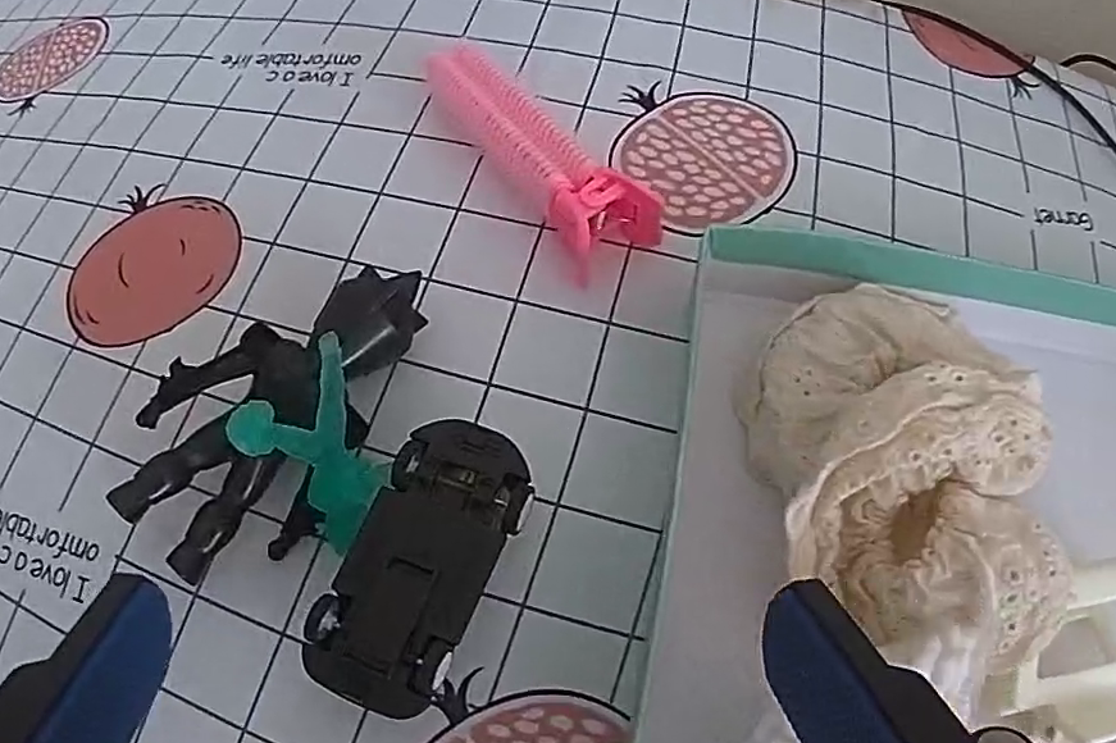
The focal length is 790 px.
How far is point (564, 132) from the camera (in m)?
0.242
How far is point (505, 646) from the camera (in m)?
0.193
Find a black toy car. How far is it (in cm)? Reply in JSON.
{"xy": [414, 574], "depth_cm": 18.1}
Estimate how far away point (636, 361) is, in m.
0.227
